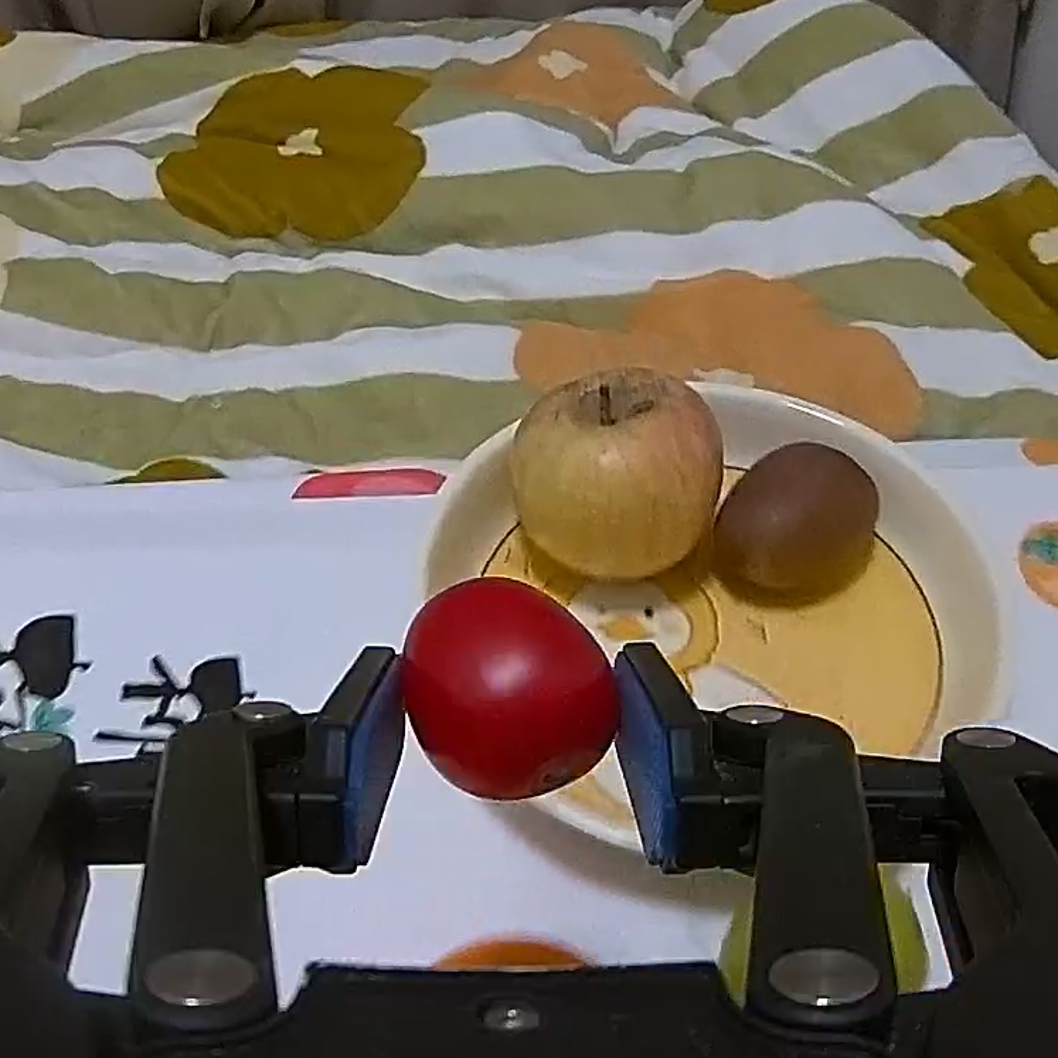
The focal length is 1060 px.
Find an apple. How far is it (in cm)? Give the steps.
Pixel: (616, 456)
Edge pixels: (513, 486), (723, 465)
Size in the image = √((723 - 513)² + (486 - 465)²) = 211 px
Physical size ≈ 6.9 cm
Distance = focal length × physical size / size in the image = 1060 × 6.9 / 211 = 34.7 cm
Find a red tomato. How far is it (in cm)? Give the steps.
Pixel: (507, 687)
Edge pixels: (462, 583), (550, 789)
Size in the image = √((550 - 462)² + (789 - 583)²) = 224 px
Physical size ≈ 3.1 cm
Distance = focal length × physical size / size in the image = 1060 × 3.1 / 224 = 14.7 cm
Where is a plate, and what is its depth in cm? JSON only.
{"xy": [900, 655], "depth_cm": 33.9}
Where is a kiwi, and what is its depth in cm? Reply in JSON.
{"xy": [798, 514], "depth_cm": 34.7}
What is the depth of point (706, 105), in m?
1.10
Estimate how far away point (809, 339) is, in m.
0.75
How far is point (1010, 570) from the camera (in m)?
0.38
